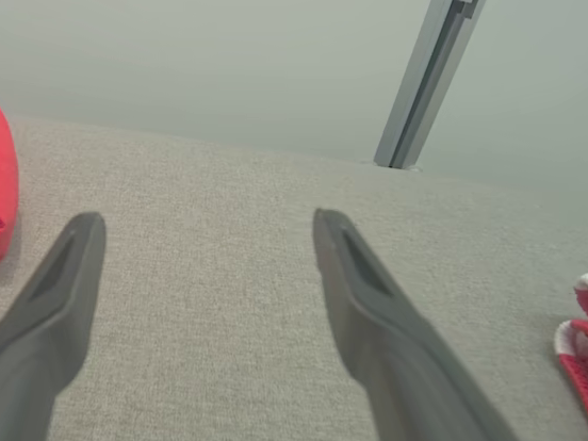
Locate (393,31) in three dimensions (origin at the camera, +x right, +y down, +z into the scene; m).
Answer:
(0.133, -0.254, 0.713)

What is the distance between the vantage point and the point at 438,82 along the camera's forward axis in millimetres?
772

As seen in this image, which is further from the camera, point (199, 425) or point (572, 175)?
point (572, 175)

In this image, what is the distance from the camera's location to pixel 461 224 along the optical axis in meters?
0.422

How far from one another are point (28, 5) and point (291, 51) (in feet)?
1.144

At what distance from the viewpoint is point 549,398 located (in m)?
0.281

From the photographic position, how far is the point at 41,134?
1.319 ft

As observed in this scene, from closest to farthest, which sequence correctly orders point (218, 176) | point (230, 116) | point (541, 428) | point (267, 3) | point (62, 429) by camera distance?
point (62, 429) → point (541, 428) → point (218, 176) → point (267, 3) → point (230, 116)

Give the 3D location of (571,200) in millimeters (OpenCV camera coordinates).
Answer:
(265, -20, 540)

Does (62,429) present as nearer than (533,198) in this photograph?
Yes

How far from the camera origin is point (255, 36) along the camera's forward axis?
2.247 feet

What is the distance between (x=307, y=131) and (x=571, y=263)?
0.440 metres

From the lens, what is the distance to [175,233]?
31.7 cm

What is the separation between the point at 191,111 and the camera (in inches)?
28.63

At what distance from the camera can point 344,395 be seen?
0.249 m

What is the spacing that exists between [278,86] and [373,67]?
0.133 meters

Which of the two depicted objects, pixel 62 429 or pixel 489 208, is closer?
pixel 62 429

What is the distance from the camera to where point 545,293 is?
36.2cm

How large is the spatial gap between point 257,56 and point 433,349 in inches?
26.49

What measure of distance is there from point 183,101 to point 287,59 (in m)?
0.155

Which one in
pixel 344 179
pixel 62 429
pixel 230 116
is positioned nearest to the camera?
pixel 62 429

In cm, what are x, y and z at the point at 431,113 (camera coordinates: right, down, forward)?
(20.1, -15.9, 79.7)

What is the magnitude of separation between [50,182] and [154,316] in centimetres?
14.3
